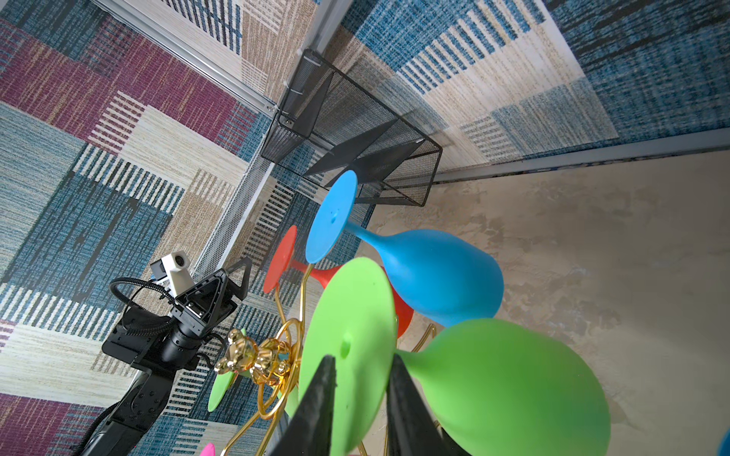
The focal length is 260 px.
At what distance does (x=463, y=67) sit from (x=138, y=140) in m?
0.751

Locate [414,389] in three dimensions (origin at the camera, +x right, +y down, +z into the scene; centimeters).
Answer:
(1.5, 4.5, 7.5)

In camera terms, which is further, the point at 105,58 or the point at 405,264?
the point at 105,58

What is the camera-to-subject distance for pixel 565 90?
0.331 m

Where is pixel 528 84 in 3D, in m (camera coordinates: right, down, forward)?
(0.226, -0.178, 0.347)

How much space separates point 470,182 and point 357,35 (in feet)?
1.092

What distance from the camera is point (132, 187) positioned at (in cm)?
63.8

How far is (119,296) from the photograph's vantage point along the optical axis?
1.466 feet

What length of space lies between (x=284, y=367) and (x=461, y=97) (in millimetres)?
434

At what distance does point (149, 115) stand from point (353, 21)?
1.921 ft

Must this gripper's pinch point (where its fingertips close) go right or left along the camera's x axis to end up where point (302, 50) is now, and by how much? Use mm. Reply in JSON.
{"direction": "left", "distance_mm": 90}

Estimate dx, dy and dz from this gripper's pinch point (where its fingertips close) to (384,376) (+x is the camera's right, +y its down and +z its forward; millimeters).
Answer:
(9, -4, -11)

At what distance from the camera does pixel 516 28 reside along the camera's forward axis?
29.3cm

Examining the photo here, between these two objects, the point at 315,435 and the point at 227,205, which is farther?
the point at 227,205

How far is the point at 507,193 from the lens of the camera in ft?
1.474

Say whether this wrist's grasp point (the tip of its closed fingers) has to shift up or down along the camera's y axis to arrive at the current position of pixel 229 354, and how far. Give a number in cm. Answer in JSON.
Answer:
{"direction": "down", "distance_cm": 3.6}

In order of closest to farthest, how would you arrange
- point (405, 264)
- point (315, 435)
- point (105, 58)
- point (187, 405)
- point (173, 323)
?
point (315, 435), point (405, 264), point (173, 323), point (105, 58), point (187, 405)

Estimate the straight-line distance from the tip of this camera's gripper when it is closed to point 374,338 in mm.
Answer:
13

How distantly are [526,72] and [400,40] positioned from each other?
176 millimetres

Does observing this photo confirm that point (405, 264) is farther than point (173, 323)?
No

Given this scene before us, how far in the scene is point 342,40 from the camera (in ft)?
1.370

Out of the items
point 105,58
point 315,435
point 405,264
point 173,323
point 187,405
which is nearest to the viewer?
point 315,435

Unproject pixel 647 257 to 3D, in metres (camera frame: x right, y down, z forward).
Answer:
(0.304, 0.032, 0.272)

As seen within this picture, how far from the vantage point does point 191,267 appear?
69.4 cm

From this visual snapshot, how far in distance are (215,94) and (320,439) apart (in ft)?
2.772

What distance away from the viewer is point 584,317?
294mm

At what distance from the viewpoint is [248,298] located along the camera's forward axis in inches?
30.41
